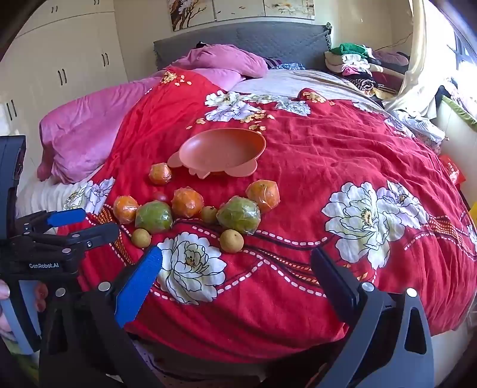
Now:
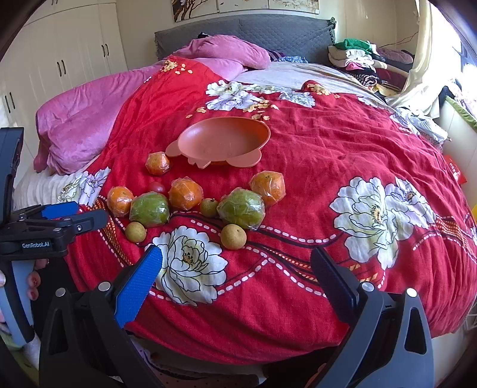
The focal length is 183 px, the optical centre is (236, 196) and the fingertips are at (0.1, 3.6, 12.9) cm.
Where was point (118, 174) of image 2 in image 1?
[123, 184]
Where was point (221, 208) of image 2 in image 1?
[220, 215]
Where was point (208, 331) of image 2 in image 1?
[209, 329]
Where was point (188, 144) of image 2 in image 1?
[189, 155]
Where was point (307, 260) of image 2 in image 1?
[300, 261]
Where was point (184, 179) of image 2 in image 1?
[186, 189]
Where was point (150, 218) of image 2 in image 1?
[154, 225]
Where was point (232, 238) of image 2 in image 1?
[230, 242]
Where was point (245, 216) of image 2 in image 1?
[241, 222]
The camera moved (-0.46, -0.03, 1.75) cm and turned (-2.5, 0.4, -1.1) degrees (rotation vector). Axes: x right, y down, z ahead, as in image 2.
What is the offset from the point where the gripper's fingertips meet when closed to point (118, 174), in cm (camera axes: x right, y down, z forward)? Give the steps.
Match in image 1: (123, 184)
Lens distortion: too large to triangulate
Depth ≈ 26.6 cm
Right of the camera ≈ -20.3 cm
Down from the camera ≈ -3.8 cm
Offset = (right, down, depth) - fingertips = (-20.3, -3.8, 26.6) - (0.1, 3.6, 12.9) = (-20.4, -7.4, 13.7) cm
Would the fingertips close on that exact spot? no
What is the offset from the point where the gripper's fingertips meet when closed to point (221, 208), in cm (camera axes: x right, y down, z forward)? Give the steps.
Match in image 1: (220, 215)
Lens distortion: small
Corrected for the turn = (220, 215) rotated by (2.5, -0.4, 1.1) degrees = (218, 207)
Disparity in x = 218 - 221 = -3 px, too small to triangulate
Depth ≈ 19.3 cm
Right of the camera = (x - centre x) * depth / focal length = (221 - 236) * 19.3 / 183 = -1.6 cm
Down from the camera = (y - centre y) * depth / focal length = (208 - 196) * 19.3 / 183 = 1.3 cm
Offset = (right, down, depth) - fingertips = (-1.6, 1.3, 19.3) - (0.1, 3.6, 12.9) = (-1.7, -2.3, 6.4) cm
Would the fingertips close on that exact spot? no
